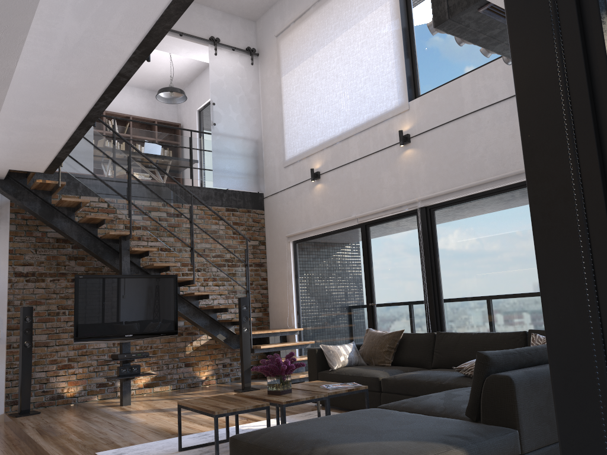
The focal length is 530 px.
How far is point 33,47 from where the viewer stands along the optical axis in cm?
326

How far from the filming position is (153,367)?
7.18 m

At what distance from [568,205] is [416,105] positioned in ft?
17.6

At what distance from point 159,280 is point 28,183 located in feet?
6.89

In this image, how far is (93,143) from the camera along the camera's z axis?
20.4ft

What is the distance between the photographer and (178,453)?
3.73 m

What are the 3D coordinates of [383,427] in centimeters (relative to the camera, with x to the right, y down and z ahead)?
(38, 91, 248)

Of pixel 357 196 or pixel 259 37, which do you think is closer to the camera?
pixel 357 196

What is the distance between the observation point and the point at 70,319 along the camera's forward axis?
262 inches

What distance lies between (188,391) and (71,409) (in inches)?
59.2

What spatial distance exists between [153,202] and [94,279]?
1183 millimetres

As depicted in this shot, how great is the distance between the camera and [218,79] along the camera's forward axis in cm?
843

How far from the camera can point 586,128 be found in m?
0.91

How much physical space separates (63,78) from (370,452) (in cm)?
321

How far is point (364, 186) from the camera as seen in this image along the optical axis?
6.68 meters

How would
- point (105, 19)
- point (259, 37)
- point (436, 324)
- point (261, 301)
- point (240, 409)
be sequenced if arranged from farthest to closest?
point (259, 37) → point (261, 301) → point (436, 324) → point (240, 409) → point (105, 19)

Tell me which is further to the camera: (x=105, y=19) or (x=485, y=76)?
(x=485, y=76)

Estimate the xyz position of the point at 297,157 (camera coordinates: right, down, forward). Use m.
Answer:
(-0.09, -1.18, 7.90)

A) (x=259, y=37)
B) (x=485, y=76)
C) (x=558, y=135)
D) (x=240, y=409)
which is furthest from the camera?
(x=259, y=37)

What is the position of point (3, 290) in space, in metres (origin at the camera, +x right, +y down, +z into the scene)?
(-3.58, 0.65, 6.29)

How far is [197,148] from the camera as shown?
820cm

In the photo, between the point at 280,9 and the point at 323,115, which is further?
the point at 280,9

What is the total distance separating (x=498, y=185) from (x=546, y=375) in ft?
9.13
